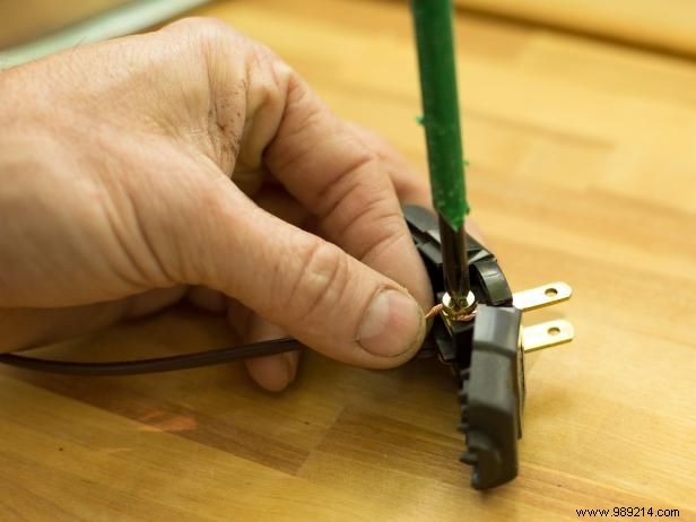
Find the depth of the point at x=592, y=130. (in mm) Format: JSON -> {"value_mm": 439}
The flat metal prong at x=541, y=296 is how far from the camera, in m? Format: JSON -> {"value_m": 0.347}
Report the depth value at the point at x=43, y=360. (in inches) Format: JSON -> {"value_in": 14.0}
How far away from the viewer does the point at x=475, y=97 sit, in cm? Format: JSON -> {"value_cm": 46.1}
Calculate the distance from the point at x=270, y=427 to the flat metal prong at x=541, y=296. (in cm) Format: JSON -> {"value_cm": 7.8}
